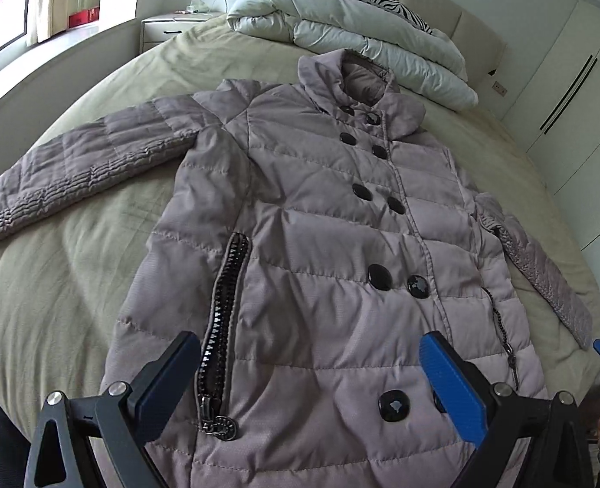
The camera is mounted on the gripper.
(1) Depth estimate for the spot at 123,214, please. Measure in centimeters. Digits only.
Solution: 20.8
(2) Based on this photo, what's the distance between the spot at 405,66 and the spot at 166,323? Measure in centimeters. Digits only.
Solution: 98.9
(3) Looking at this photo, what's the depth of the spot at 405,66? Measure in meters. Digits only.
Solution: 0.721
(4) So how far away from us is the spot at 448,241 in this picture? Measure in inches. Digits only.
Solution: 12.0
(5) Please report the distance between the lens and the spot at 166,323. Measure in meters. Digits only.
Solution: 0.155
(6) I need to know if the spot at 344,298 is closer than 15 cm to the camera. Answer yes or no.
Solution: No.
